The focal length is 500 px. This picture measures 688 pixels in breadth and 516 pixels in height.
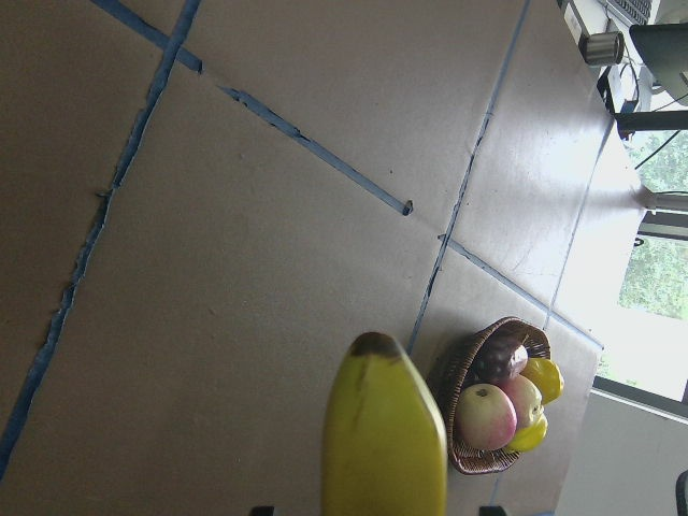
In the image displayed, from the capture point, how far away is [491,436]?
0.629m

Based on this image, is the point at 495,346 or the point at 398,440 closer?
the point at 398,440

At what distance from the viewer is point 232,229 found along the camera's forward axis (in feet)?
1.311

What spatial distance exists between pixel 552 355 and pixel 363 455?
930 mm

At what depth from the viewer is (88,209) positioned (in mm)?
320

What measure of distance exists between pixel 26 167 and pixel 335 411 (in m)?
0.258

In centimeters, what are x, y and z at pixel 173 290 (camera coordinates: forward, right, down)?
(37.2, -12.7, 2.2)

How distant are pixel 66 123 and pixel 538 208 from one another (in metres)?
0.690

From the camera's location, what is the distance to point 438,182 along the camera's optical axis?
0.590 metres

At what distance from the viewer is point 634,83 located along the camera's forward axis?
1.302 meters

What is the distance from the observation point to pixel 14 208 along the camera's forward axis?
290mm

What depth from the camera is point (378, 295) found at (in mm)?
547

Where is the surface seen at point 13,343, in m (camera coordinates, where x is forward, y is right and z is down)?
(0.302, -0.201, 0.050)

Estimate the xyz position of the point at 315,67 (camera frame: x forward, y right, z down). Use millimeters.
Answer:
(430, -25, -167)

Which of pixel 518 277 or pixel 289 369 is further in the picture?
pixel 518 277

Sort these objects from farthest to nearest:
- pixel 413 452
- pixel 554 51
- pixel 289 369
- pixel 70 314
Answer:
pixel 554 51
pixel 289 369
pixel 70 314
pixel 413 452

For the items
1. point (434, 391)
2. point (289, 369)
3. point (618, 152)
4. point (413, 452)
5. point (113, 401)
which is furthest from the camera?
point (618, 152)

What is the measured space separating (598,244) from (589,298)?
0.116 m

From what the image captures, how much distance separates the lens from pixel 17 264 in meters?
0.297

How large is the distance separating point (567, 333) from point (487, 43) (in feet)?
2.059

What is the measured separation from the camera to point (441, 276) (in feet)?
2.068

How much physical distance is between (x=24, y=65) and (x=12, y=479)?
253 millimetres

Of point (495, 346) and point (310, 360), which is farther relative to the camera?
point (495, 346)
